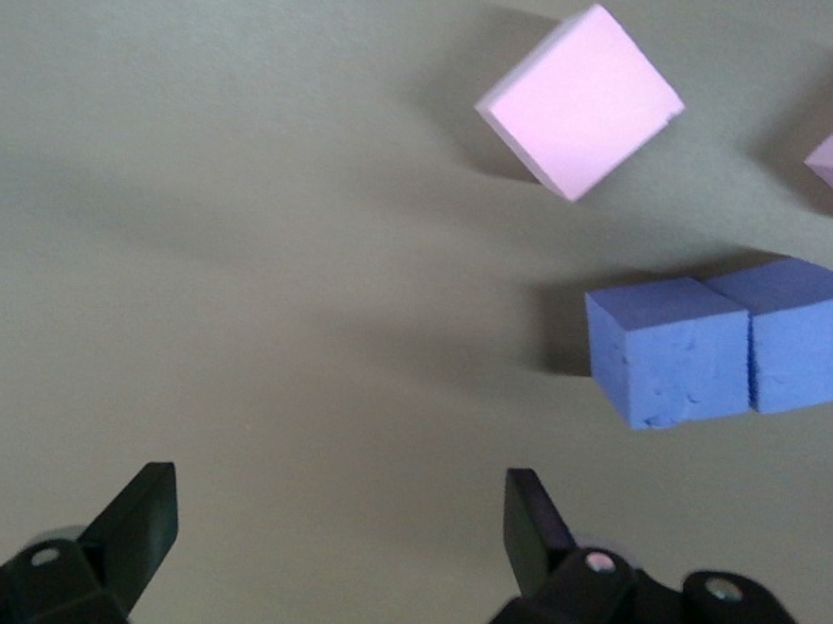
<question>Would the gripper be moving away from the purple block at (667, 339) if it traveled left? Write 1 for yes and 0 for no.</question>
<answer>1</answer>
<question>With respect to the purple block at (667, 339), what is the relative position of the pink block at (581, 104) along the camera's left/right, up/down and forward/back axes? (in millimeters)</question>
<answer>56mm to the left, 108mm up and 33mm back.</answer>
